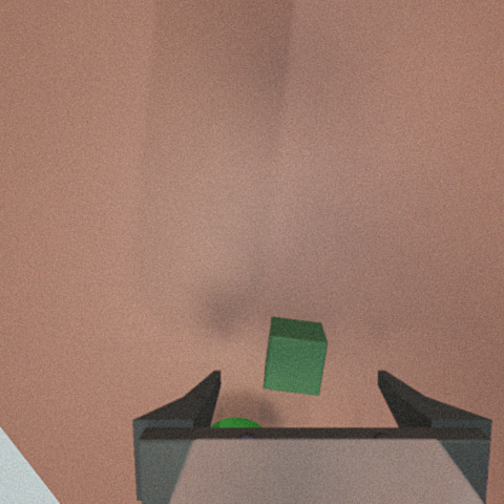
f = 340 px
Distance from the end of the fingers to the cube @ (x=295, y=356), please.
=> 8 millimeters
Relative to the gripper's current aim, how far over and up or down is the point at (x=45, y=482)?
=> left: 130 millimeters, down: 74 millimeters
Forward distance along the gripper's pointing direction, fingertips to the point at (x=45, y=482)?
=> 31 millimeters
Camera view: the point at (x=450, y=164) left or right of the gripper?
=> right
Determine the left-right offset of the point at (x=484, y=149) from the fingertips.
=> right: 81 millimeters
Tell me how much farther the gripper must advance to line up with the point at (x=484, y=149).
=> 21 millimeters
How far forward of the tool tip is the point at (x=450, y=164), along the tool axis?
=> 21 millimeters
